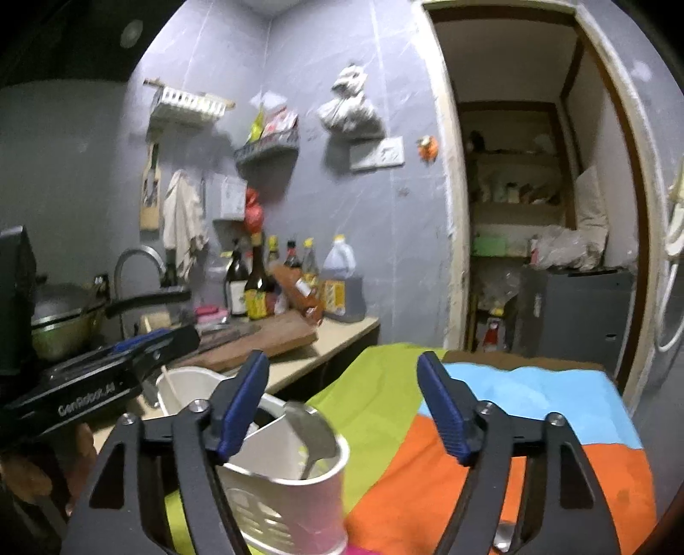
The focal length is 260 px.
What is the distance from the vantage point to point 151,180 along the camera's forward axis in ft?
2.014

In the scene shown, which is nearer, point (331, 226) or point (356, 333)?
point (356, 333)

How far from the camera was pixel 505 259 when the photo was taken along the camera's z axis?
1.603 metres

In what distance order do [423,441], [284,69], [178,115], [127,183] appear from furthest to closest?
1. [284,69]
2. [178,115]
3. [127,183]
4. [423,441]

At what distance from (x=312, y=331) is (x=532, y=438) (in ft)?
1.556

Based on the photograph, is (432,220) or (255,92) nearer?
(432,220)

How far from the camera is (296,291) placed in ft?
2.403

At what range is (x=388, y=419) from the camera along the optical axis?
305 millimetres

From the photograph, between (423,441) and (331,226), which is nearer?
(423,441)

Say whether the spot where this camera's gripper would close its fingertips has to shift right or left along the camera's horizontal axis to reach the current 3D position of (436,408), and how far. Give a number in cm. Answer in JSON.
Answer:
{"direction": "right", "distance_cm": 3.6}

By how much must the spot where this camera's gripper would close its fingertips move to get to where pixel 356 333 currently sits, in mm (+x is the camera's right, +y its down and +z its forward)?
(43, 89, 548)

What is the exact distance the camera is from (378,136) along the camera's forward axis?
0.701 m

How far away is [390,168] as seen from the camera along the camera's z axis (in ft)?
2.346

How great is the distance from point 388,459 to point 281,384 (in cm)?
25.0

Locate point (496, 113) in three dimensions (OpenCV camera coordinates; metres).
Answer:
(1.218, -1.338, 1.445)

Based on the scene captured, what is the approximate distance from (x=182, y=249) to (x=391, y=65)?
0.912 metres

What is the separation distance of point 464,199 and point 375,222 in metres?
0.273

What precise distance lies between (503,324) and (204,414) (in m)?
1.805

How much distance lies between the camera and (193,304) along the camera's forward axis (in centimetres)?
80.2

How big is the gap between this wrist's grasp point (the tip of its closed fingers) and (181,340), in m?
0.102

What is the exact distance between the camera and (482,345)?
1.528m

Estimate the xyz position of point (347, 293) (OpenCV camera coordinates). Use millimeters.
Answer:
(23, 22, 739)

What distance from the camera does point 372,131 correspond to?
2.251 ft

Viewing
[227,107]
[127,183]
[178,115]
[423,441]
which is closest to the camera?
[423,441]

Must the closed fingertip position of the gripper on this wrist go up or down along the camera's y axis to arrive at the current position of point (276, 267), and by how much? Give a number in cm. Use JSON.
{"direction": "up", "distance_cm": 8.7}

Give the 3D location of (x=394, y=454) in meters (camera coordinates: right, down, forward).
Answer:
(0.062, 0.190, 0.247)

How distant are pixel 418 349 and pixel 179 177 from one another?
2.813ft
